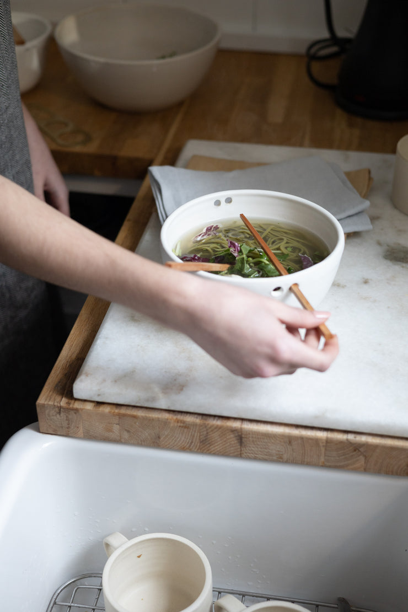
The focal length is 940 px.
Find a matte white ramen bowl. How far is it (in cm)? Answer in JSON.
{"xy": [253, 213], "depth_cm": 94.2}
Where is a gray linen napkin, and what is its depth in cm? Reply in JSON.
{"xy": [266, 177], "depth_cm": 104.5}
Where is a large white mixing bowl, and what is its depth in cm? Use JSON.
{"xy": [138, 53], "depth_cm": 144.2}
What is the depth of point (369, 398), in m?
0.813
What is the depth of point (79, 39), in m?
1.399
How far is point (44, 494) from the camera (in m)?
0.858
